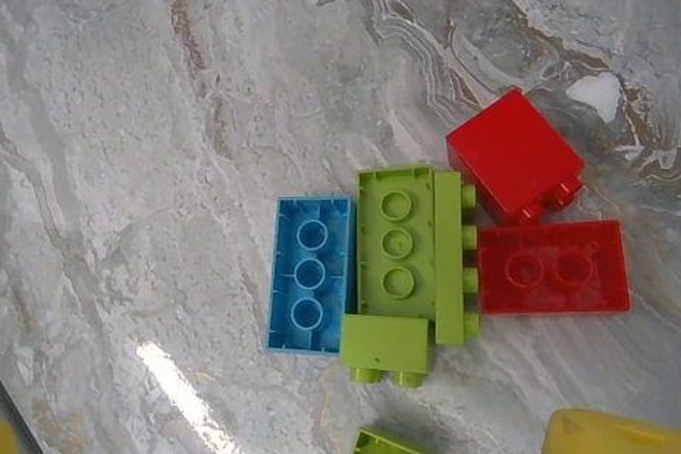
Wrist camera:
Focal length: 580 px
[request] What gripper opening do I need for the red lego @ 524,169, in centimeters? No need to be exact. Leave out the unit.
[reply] 3
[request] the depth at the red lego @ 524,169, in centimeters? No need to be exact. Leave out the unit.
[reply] 21
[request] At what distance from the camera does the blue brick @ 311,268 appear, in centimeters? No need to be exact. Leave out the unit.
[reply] 24
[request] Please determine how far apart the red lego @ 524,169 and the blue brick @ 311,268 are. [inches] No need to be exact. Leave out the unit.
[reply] 4
